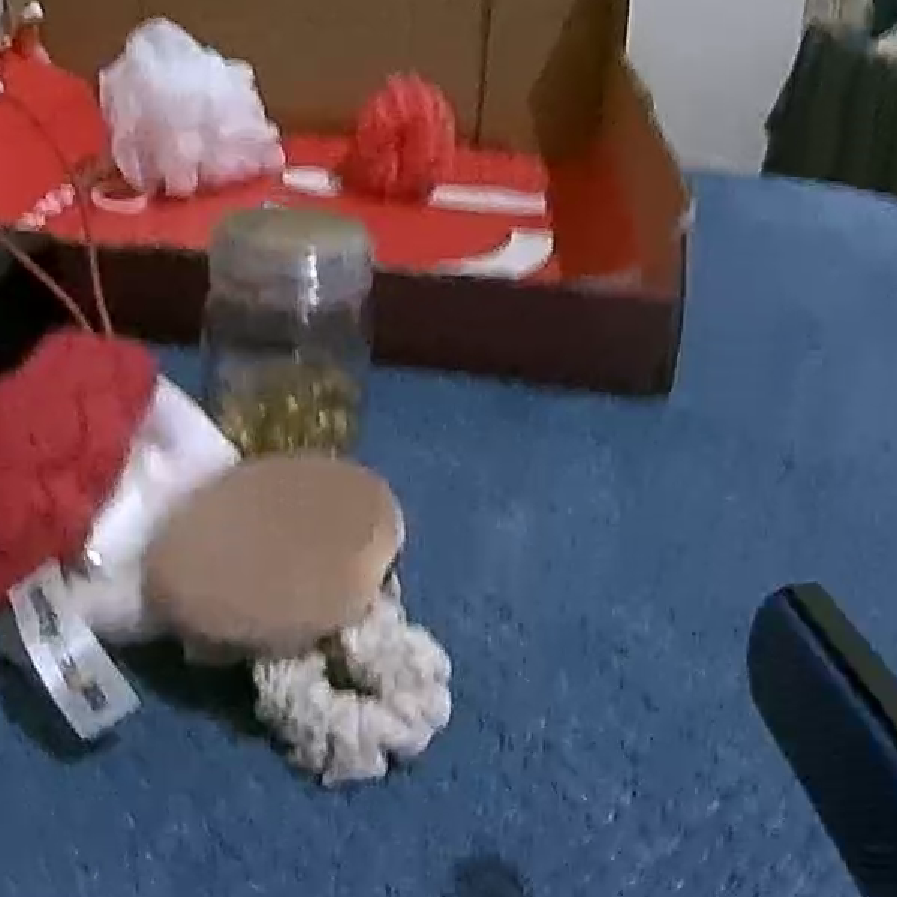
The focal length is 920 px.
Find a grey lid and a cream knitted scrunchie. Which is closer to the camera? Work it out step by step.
Grey lid: at (291, 247), depth ~ 20.8 cm
Cream knitted scrunchie: at (355, 692), depth ~ 17.1 cm
Comparison: 17.1 < 20.8
Closer: cream knitted scrunchie
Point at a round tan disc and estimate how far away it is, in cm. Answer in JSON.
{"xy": [276, 536], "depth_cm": 18.0}
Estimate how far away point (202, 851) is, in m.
0.148
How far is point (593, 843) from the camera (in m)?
0.152
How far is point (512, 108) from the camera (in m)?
0.509
